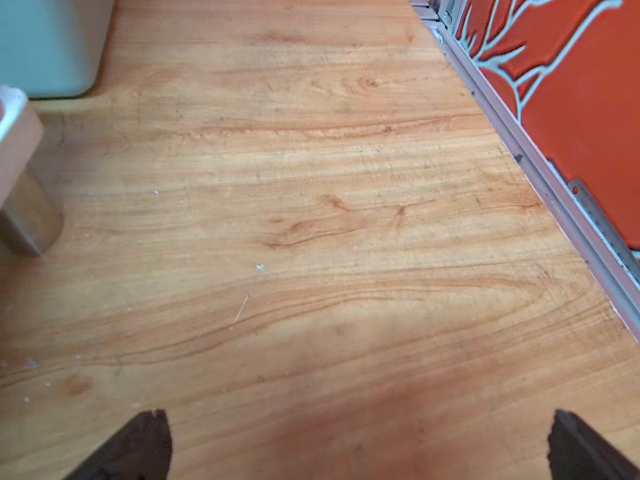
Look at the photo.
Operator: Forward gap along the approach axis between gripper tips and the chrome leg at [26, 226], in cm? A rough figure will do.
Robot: About 8 centimeters
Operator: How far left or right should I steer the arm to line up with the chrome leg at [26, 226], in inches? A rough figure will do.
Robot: Left 6 inches
